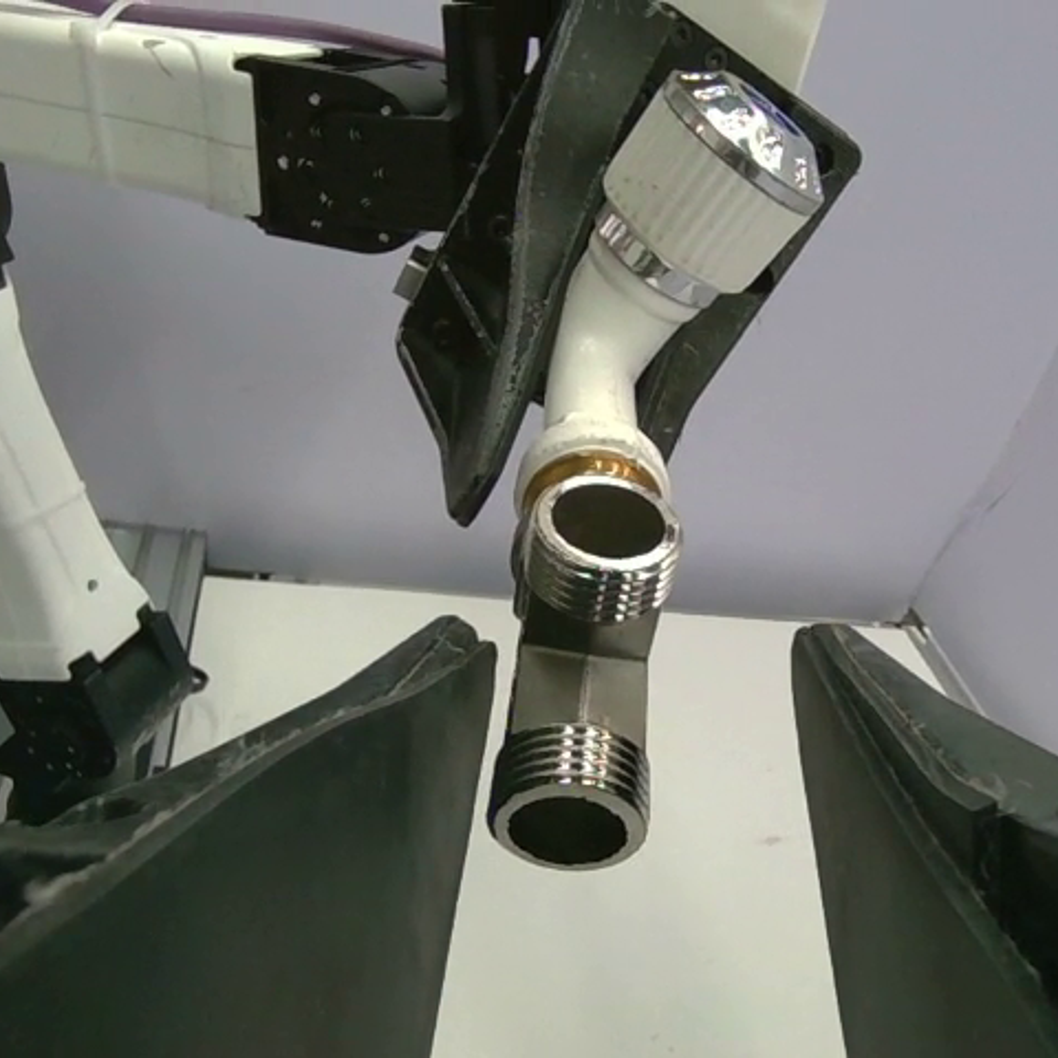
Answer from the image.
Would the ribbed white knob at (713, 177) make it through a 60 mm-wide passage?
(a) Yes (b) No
(a) Yes
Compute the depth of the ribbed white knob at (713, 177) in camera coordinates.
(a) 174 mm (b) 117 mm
(a) 174 mm
